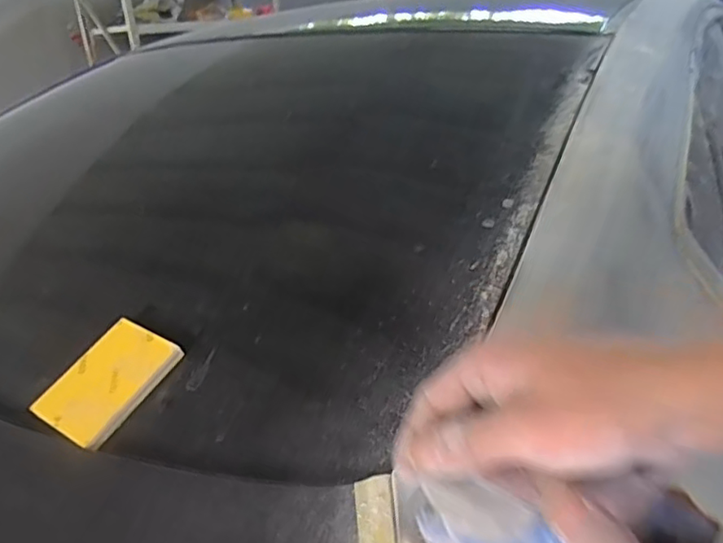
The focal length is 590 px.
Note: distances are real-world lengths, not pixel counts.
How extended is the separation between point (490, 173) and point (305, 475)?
357mm

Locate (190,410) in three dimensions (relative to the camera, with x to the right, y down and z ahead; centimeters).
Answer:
(-13.0, 10.6, 43.9)

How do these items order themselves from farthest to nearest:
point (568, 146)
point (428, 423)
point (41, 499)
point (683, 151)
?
point (683, 151)
point (568, 146)
point (41, 499)
point (428, 423)

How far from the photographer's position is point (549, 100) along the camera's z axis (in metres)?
0.695

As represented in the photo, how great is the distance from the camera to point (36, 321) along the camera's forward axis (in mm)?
552

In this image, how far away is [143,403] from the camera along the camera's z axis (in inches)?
17.72

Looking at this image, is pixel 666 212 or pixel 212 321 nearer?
pixel 212 321

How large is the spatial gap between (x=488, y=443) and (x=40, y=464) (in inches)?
12.47

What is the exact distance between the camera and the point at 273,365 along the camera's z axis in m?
0.455

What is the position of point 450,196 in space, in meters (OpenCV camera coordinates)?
(0.085, -0.071, 0.569)

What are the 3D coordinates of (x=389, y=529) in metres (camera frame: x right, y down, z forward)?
(0.016, 0.150, 0.336)

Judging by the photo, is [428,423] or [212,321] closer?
[428,423]

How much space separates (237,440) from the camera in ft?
1.349

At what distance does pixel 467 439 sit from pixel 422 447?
2.1cm

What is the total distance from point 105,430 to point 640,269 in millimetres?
493

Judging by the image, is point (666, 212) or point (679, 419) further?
point (666, 212)

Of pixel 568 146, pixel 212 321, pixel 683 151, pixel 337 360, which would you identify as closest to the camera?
pixel 337 360

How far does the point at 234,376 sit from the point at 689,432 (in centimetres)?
32.0

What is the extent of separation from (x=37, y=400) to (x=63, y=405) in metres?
0.027

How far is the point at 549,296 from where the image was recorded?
18.71 inches

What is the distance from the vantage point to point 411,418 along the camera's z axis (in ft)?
0.937

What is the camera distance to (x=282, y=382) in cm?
44.3

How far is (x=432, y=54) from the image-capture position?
0.926 m
